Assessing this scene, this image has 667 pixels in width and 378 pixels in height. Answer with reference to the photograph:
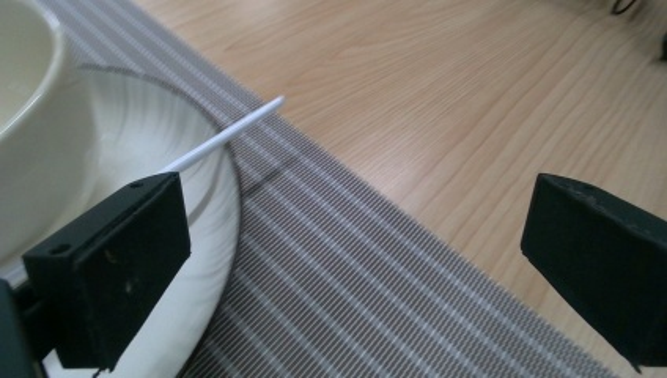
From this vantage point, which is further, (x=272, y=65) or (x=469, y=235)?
(x=272, y=65)

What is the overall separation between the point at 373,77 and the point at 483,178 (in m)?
0.096

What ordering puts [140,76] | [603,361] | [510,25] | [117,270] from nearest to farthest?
[117,270], [603,361], [140,76], [510,25]

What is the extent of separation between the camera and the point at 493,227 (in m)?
0.167

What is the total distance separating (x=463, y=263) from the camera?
0.155m

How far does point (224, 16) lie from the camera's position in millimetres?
254

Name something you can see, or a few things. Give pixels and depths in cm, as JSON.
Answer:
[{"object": "plate", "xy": [211, 260], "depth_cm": 13.2}]

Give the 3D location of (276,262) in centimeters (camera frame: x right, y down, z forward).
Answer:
(-2.4, 3.2, 15.0)

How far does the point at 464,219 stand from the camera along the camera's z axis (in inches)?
6.62

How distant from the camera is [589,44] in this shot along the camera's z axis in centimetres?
26.8

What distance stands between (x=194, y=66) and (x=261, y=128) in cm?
7.1

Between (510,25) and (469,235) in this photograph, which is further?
(510,25)

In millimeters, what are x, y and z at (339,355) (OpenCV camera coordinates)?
(3, 64, 130)

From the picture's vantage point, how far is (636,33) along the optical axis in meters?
0.282

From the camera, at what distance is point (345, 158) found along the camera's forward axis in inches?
7.29

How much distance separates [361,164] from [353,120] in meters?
0.033

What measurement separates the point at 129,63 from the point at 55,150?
140 millimetres

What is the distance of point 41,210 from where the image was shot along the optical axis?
0.106m
